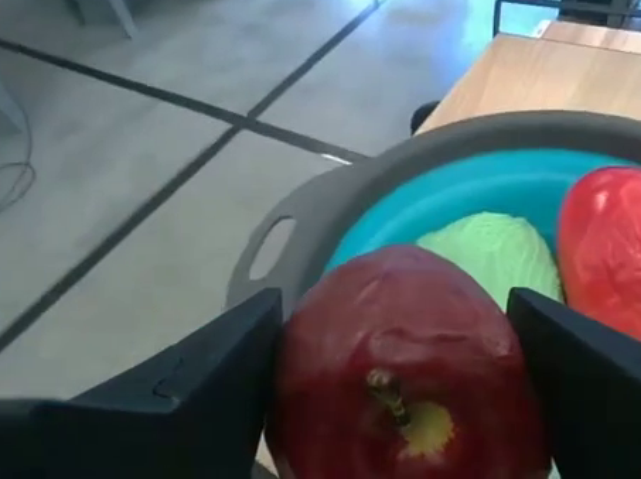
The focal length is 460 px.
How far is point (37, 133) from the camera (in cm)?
233.9
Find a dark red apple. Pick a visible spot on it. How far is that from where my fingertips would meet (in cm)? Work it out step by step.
Where the fingertips would meet: pixel (403, 309), depth ≈ 11.0 cm
Dark red apple: pixel (401, 366), depth ≈ 7.7 cm
Ahead = object depth − fingertip depth = 7.7 − 11.0 = -3.3 cm
Right of the fingertips ≈ -0.3 cm
Down from the fingertips ≈ 0.4 cm
Straight-line distance = √(ahead² + right² + down²) = √((-3.3)² + (-0.3)² + 0.4²) = 3.3 cm
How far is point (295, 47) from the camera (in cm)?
249.2
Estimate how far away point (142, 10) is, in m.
3.16
